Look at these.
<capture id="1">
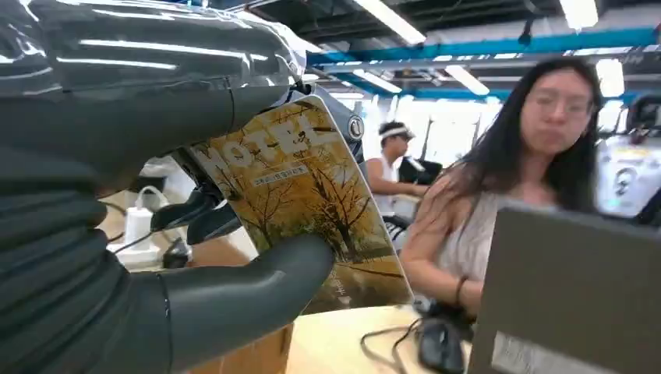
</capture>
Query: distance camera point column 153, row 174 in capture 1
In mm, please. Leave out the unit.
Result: 730
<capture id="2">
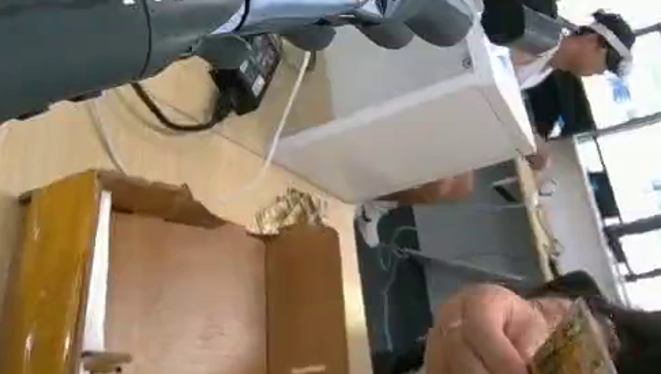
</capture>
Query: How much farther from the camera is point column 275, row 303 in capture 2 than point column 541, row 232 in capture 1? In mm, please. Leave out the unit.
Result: 217
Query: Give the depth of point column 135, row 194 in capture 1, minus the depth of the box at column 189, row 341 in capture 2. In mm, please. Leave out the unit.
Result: 347
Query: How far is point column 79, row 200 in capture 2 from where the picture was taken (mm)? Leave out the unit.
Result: 322
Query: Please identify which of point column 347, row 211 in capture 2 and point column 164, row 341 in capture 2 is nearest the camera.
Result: point column 164, row 341 in capture 2
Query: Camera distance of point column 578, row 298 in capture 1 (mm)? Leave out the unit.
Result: 201
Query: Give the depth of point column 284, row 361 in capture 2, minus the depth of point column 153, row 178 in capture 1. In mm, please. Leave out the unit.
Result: -319
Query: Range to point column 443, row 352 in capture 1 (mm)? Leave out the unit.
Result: 421
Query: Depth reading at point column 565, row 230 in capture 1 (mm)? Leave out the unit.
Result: 202
